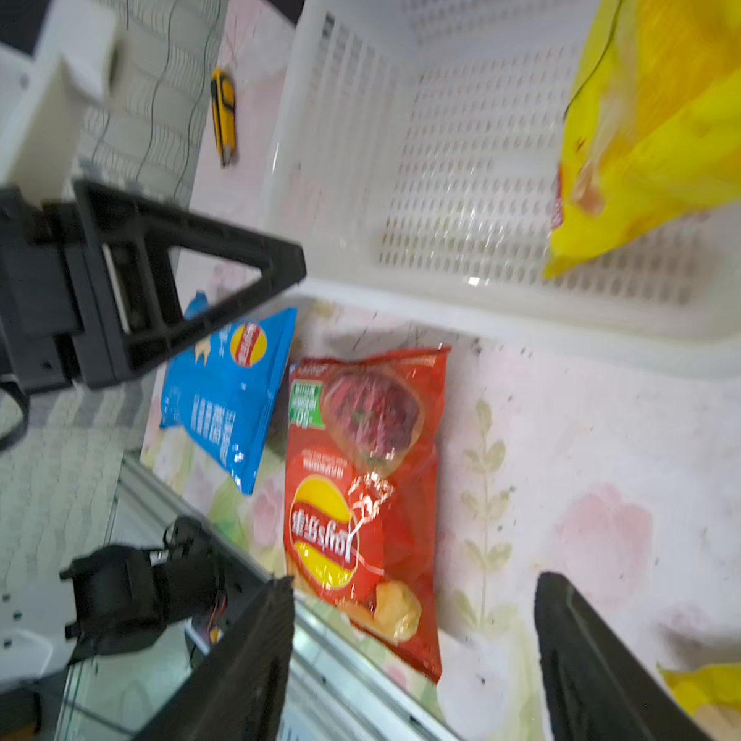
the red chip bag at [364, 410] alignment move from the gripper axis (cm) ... left by 3.5, down by 7.5
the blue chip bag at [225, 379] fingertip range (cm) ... 37.0
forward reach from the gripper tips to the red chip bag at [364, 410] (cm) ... 19.1
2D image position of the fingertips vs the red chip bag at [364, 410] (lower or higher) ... lower
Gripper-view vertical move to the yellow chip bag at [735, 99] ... up
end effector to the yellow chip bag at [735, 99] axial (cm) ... 7.8
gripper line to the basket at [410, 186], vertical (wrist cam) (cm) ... up by 5.2
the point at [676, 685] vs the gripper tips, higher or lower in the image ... lower
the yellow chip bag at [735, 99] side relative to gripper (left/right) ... right
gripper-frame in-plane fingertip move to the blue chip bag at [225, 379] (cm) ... left by 18.8, down by 11.1
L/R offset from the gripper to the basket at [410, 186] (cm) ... left by 0.4
